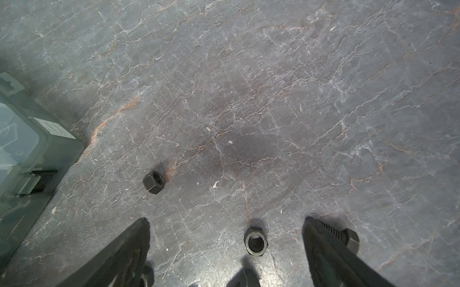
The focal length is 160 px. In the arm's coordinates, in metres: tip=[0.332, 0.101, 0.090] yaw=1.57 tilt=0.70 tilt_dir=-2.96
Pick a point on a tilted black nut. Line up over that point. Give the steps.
Tilted black nut: at (153, 182)
Where the gripper would land: (235, 205)
Gap right in the picture ≈ -0.081 m
Gap up in the picture ≈ 0.023 m
Picture right, in the arm's axes = (cos(yaw), sin(yaw)) = (cos(1.57), sin(1.57)) = (0.001, 1.000)
Picture up, in the arm's axes = (-sin(yaw), cos(yaw)) = (-1.000, 0.001)
Move = gap right × picture right + gap up × picture up = -0.081 × (0.001, 1.000) + 0.023 × (-1.000, 0.001) = (-0.023, -0.081) m
Goal = tip + move = (0.332, 0.101) + (-0.023, -0.081) = (0.309, 0.020) m
Length of the move = √((-0.023)² + (-0.081)²) = 0.084 m
Lined up before moving (within 0.02 m)? 0.084 ≥ 0.02, so no
